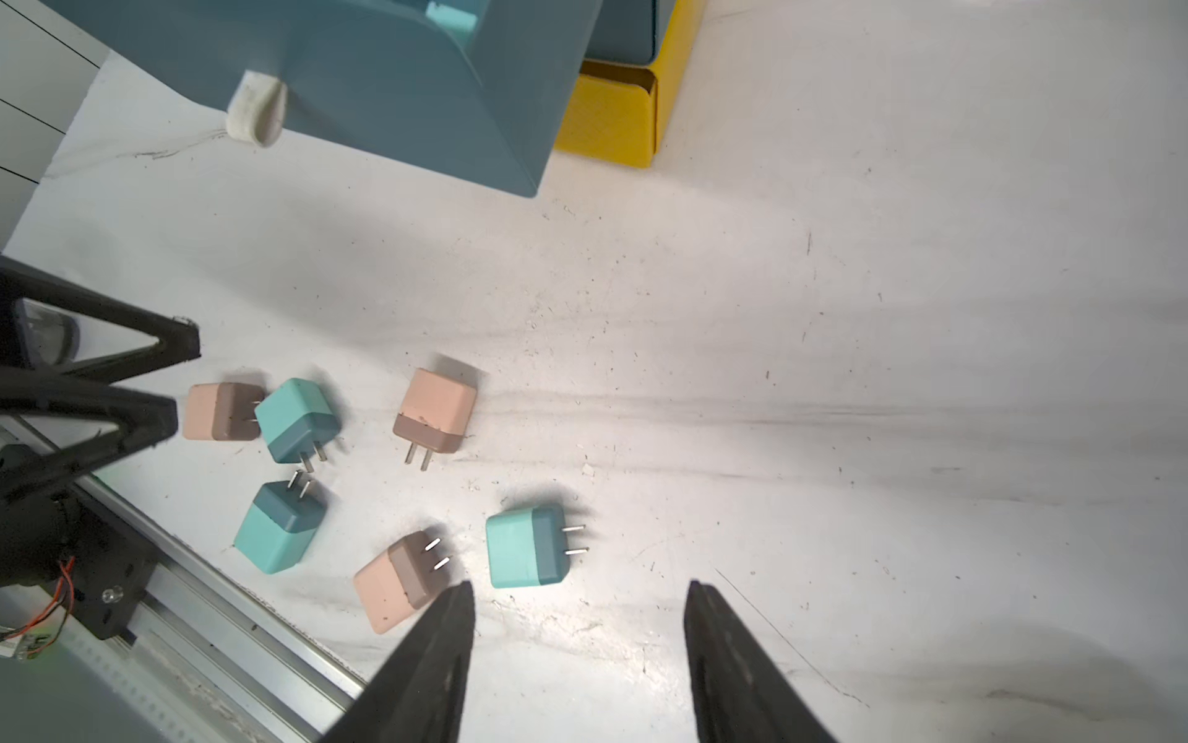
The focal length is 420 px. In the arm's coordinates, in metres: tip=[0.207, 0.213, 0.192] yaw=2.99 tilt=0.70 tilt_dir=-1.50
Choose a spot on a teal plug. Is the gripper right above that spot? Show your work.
Teal plug: at (529, 553)
Where the gripper would land: (632, 519)
Offset right in the picture ≈ -0.059 m
Offset up in the picture ≈ -0.017 m
Picture right, in the arm's axes = (cos(yaw), sin(yaw)) = (cos(2.99), sin(2.99)) = (-0.989, 0.151)
Picture up, in the arm's axes = (-sin(yaw), cos(yaw)) = (-0.151, -0.989)
Move = offset right * picture right + offset up * picture up = -0.059 * (-0.989, 0.151) + (-0.017) * (-0.151, -0.989) = (0.061, 0.008) m
Target = tip + move = (0.207, 0.213) + (0.061, 0.008) = (0.268, 0.221) m
Length of the move = sqrt(0.061^2 + 0.008^2) = 0.062 m
Lined up (within 0.02 m)? 0.062 >= 0.02, so no
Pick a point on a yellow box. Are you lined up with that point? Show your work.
Yellow box: at (620, 101)
Where the gripper would land: (632, 519)
Offset right in the picture ≈ 0.001 m
Offset up in the picture ≈ 0.229 m
Picture right, in the arm's axes = (cos(yaw), sin(yaw)) = (cos(2.99), sin(2.99)) = (-0.989, 0.151)
Picture up, in the arm's axes = (-sin(yaw), cos(yaw)) = (-0.151, -0.989)
Move = offset right * picture right + offset up * picture up = 0.001 * (-0.989, 0.151) + 0.229 * (-0.151, -0.989) = (-0.036, -0.226) m
Target = tip + move = (0.207, 0.213) + (-0.036, -0.226) = (0.171, -0.013) m
Length of the move = sqrt((-0.036)^2 + (-0.226)^2) = 0.229 m
Lined up (within 0.02 m)? 0.229 >= 0.02, so no
